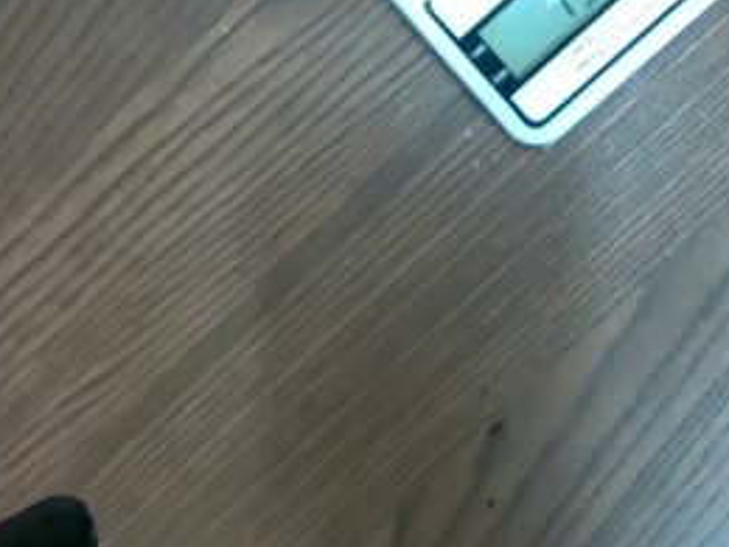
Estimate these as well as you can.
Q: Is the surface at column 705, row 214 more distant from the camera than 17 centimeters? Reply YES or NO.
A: YES
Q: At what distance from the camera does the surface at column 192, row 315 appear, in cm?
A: 33.5 centimeters
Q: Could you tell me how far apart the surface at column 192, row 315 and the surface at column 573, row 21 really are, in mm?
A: 165 millimeters
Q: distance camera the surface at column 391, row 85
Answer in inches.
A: 12.2 inches
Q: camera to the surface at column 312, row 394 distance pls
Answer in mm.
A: 333 millimeters
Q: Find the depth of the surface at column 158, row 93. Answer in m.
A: 0.324 meters
